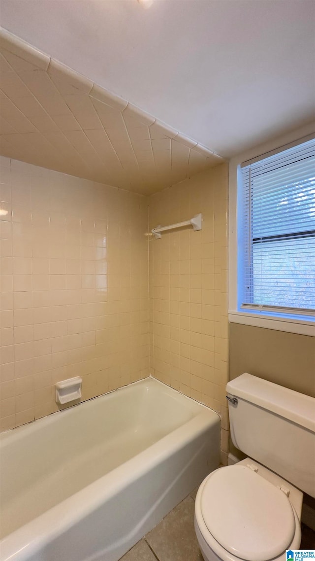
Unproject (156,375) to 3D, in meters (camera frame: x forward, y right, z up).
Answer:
(2.18, -0.01, -0.91)

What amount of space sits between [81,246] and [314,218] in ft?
4.97

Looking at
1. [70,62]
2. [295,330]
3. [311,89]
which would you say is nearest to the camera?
[70,62]

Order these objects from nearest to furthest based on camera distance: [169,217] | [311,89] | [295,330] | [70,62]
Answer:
[70,62], [311,89], [295,330], [169,217]

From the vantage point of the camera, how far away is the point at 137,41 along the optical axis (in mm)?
725

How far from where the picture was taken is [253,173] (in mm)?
1430

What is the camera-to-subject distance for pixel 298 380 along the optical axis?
4.00 ft

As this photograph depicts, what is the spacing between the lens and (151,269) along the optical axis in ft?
7.12

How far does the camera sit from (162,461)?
1.23m

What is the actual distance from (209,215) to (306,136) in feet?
2.21

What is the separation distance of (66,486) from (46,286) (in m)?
1.28

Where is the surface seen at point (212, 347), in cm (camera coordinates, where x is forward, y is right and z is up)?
(165, 40, -48)

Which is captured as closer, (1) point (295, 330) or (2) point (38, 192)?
(1) point (295, 330)

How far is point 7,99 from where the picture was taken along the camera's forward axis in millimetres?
947

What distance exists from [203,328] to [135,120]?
136 centimetres

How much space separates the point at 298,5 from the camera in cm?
64

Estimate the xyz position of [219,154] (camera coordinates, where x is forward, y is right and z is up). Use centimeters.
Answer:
(146, 40, 81)

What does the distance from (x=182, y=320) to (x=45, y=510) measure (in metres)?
1.41

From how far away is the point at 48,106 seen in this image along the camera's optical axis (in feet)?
3.25

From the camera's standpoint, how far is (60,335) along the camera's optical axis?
65.3 inches

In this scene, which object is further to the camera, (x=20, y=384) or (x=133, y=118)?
(x=20, y=384)

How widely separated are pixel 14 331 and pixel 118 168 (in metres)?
1.30

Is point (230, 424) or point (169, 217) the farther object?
point (169, 217)
